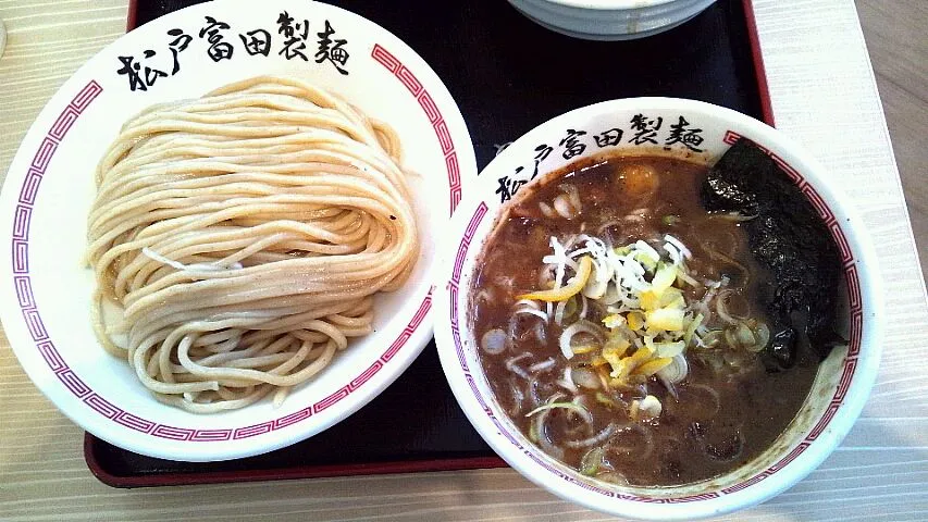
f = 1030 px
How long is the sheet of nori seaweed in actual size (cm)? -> 9.6 centimetres.
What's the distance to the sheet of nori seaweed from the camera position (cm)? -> 43.7 centimetres.
